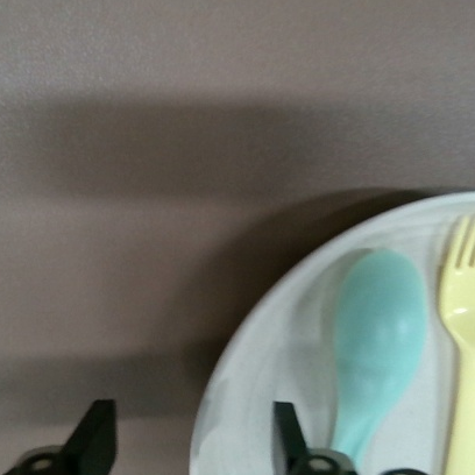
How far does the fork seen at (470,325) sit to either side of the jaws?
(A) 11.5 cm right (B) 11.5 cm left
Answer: A
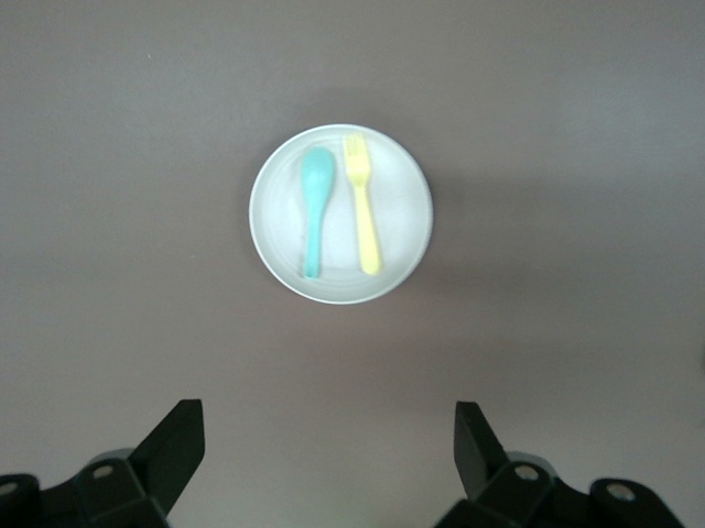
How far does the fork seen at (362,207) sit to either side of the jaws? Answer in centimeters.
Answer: 1.8 cm right
